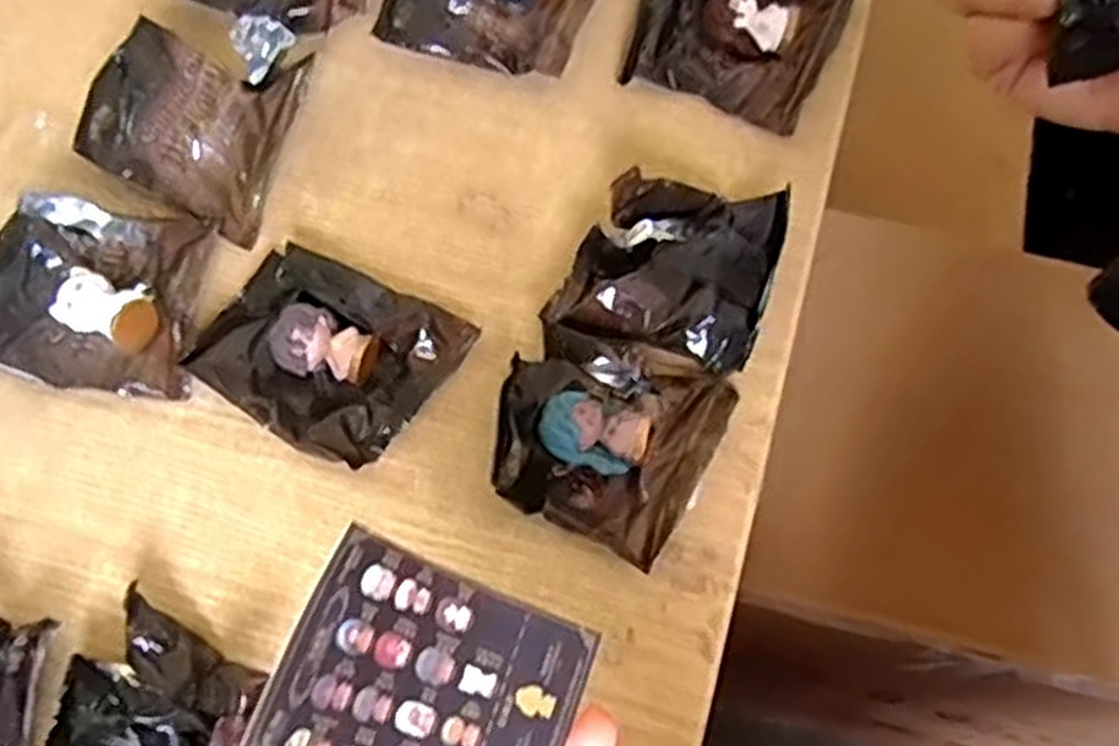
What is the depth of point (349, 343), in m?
0.35
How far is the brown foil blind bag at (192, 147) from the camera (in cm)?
39.1
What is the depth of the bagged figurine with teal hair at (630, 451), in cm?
35.1
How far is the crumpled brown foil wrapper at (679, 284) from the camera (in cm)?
37.1
